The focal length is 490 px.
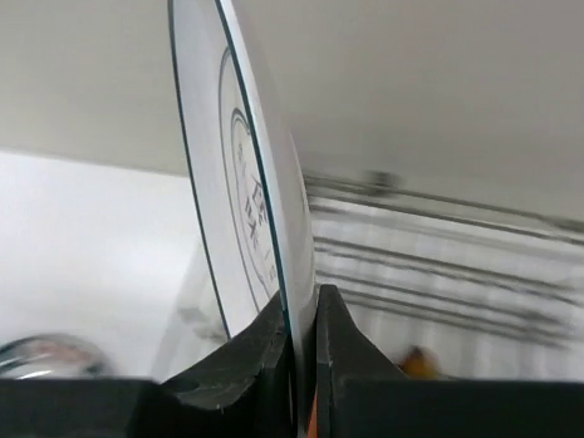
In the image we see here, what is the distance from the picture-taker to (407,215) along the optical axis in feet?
1.925

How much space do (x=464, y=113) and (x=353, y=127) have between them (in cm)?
10.9

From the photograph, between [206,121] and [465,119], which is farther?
[465,119]

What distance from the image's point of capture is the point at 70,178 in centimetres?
65.1

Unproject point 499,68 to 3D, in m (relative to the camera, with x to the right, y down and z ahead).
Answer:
(0.170, -0.124, 0.394)

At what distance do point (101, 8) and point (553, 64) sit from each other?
1.261 ft

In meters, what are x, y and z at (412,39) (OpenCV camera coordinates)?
(0.097, -0.144, 0.392)

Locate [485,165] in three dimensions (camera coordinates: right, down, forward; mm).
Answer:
(199, -56, 494)

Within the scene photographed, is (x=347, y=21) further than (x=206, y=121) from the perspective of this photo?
Yes

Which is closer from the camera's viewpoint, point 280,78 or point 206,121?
point 206,121

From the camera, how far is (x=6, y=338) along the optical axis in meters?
0.547

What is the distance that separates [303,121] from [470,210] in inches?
8.71

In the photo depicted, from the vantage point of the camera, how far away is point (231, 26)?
4.42 inches

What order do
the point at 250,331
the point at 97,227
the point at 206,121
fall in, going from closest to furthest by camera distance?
the point at 250,331 → the point at 206,121 → the point at 97,227

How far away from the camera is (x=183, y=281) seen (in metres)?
0.566

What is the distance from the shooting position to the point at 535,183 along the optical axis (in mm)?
500

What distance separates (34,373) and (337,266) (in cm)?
33.3

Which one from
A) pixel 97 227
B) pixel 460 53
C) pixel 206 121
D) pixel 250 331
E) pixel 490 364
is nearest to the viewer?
pixel 250 331

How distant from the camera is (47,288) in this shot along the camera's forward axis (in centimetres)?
57.5

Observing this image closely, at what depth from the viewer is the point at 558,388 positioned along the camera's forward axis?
0.107ft

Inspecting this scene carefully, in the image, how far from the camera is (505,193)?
523mm

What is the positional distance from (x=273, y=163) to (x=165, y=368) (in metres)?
0.457

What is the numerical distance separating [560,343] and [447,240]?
163mm
